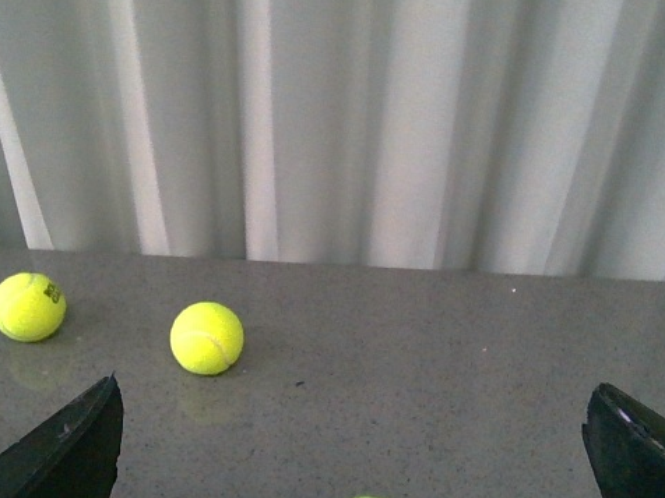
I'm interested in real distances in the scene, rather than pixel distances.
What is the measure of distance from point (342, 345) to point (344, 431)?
11.8 cm

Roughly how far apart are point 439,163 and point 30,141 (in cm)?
47.8

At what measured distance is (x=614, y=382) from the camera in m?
0.54

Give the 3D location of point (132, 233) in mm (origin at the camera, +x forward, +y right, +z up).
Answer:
(733, -269, 21)

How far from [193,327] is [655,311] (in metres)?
0.53

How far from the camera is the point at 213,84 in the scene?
2.089 ft

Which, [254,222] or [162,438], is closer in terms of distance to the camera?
[162,438]

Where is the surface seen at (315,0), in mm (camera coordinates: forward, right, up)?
(574, -18, 253)

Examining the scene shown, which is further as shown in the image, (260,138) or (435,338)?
(260,138)

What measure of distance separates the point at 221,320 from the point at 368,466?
0.18 m

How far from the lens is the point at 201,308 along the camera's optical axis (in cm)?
49.8

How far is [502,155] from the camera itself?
0.68 m

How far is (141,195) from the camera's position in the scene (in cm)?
67.8

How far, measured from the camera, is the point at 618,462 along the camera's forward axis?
3.59 inches

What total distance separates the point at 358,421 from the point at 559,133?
39.6 cm

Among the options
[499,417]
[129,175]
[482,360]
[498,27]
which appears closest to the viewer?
[499,417]

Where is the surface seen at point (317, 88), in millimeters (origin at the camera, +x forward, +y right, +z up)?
(620, -17, 177)

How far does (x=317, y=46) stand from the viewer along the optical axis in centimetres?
59.8

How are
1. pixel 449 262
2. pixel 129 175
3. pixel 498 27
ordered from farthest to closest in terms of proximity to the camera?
pixel 449 262 → pixel 129 175 → pixel 498 27

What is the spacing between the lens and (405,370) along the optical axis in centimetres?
53.7

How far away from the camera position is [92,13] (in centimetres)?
59.8

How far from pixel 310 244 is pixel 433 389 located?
272mm

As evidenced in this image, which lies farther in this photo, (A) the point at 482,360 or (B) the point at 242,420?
(A) the point at 482,360
